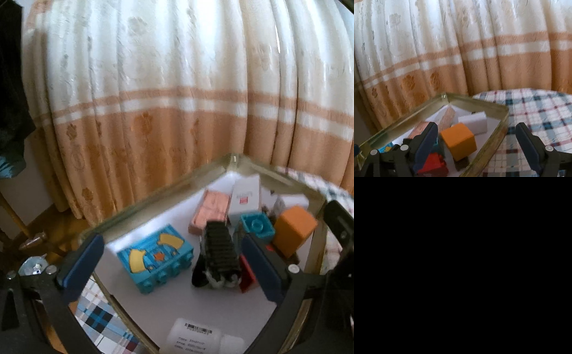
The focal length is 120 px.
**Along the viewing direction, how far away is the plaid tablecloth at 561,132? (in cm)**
15.6 centimetres

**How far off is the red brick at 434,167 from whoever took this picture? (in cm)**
13.3 centimetres

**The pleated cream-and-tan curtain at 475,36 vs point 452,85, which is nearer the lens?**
the pleated cream-and-tan curtain at 475,36

